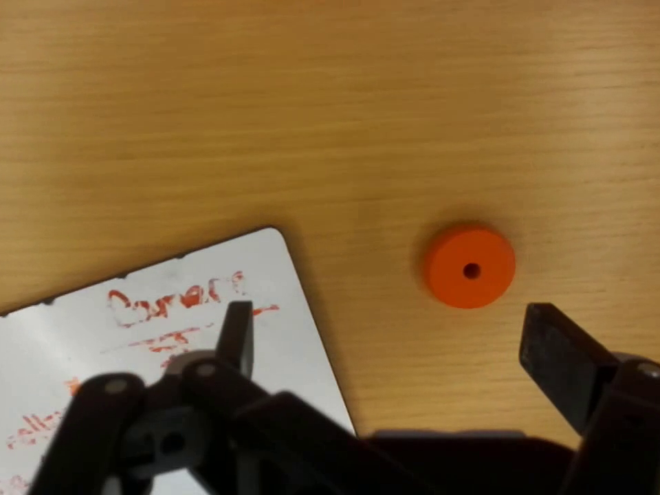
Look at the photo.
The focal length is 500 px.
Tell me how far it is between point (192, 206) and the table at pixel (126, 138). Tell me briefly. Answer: 0.037 m or so.
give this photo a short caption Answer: gripper above a wooden table
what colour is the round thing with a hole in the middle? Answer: it's orange.
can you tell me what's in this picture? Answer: a black gripper is over a wooden surface with a round orange object and a white board with smudged red writing on it.
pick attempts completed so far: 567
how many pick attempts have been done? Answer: 567 pick attempts have been completed so far.
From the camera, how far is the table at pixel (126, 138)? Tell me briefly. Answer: Somewhere near 0.198 m.
